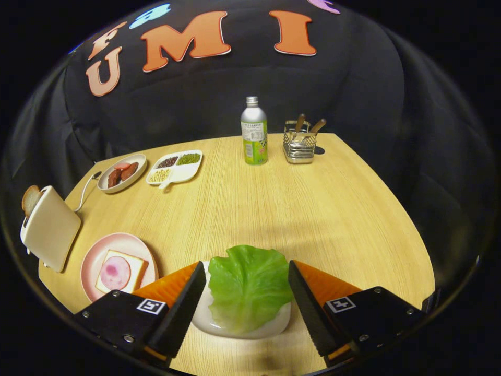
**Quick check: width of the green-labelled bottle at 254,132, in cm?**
Looks like 6.0 cm.

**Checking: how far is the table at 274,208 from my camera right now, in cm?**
Looks like 31.8 cm.

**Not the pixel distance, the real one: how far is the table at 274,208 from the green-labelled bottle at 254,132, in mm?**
roughly 202 mm

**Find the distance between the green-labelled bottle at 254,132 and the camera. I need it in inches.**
About 14.5 in from the camera.

